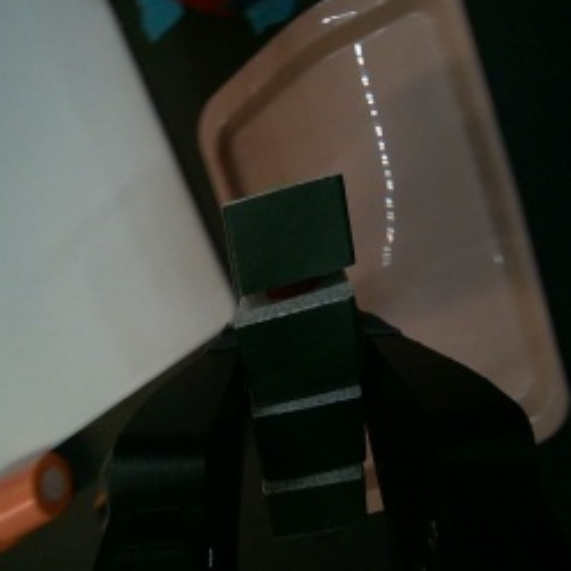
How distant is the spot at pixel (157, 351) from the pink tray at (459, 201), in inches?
8.4 in
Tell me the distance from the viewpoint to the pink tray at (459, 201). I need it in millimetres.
215 mm
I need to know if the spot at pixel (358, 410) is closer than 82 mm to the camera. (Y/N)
N
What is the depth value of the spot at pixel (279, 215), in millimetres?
99 mm
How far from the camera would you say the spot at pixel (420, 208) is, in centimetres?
21.7 cm
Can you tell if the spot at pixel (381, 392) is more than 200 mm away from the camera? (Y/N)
N
